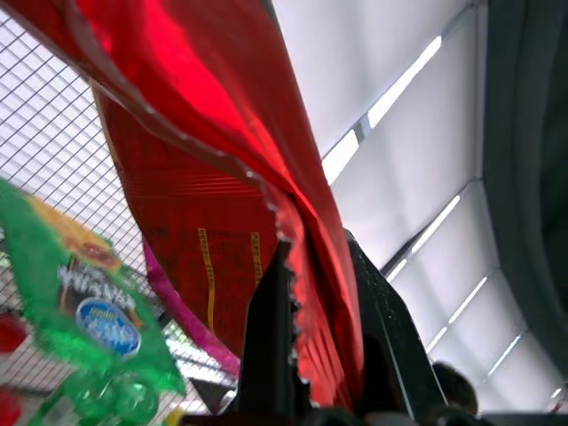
Camera-wise, the spot at (370, 286) or the spot at (193, 258), which is closer? Answer in a sentence. The spot at (370, 286) is in front.
Estimate the distance between the camera and the spot at (129, 44). [m] Answer in a sentence. I'd estimate 0.087 m.
Determine whether the spot at (392, 299) is located at a distance greater than 0.04 m from the camera. Reply YES or NO. YES
Estimate how far from the lens the spot at (409, 335) is. [m] Answer in a sentence. It's 0.065 m away.
Depth reading at the spot at (358, 369), in m? Tell me briefly. Roughly 0.064 m from the viewpoint.
